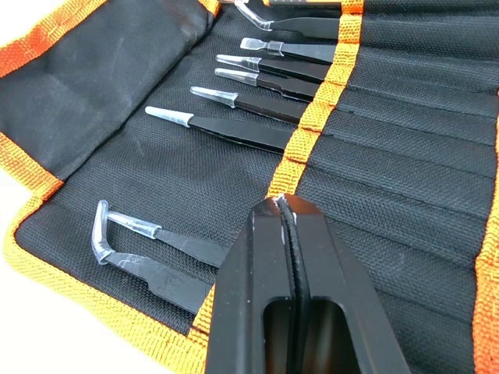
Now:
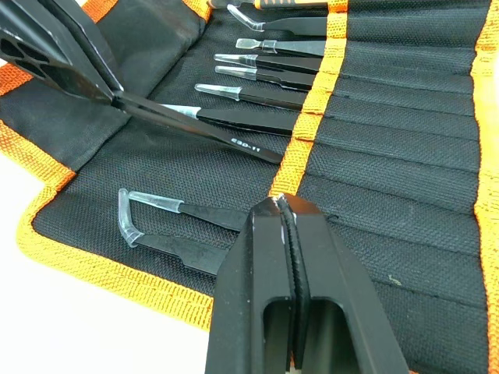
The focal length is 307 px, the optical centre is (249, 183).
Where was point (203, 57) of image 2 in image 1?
[206, 57]
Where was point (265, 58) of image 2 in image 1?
[268, 61]
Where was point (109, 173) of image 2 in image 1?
[94, 184]
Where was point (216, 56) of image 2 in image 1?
[218, 57]
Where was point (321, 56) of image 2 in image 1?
[330, 63]
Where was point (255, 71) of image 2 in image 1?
[256, 76]
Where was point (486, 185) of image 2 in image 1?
[493, 235]
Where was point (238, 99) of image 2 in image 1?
[233, 106]
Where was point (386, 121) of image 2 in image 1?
[390, 147]
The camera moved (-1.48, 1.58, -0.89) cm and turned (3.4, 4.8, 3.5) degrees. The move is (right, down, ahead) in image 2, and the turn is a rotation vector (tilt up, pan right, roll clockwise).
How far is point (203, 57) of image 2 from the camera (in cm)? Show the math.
Same point in image 1: (206, 57)
Lens distortion: small
Without the rotation = (206, 57) rotated by (-3.4, -4.8, -3.5) degrees = (174, 80)
Disparity in x = 174 - 203 = -29 px
Pixels from centre = 174 - 249 = -75 px
Depth = (focal length * move right - pixels from centre * move ahead) / disparity = (307 * (-1.48) - (-75) * (-0.89)) / (-29) = (-454.36 - 66.75) / (-29) = -521.11 / (-29) = 18.0 cm
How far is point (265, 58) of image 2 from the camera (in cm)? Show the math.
Same point in image 1: (268, 61)
Lens distortion: small
Without the rotation = (268, 61) rotated by (-3.4, -4.8, -3.5) degrees = (235, 82)
Disparity in x = 235 - 265 = -30 px
Pixels from centre = 235 - 249 = -14 px
Depth = (focal length * move right - pixels from centre * move ahead) / disparity = (307 * (-1.48) - (-14) * (-0.89)) / (-30) = (-454.36 - 12.46) / (-30) = -466.82 / (-30) = 15.6 cm
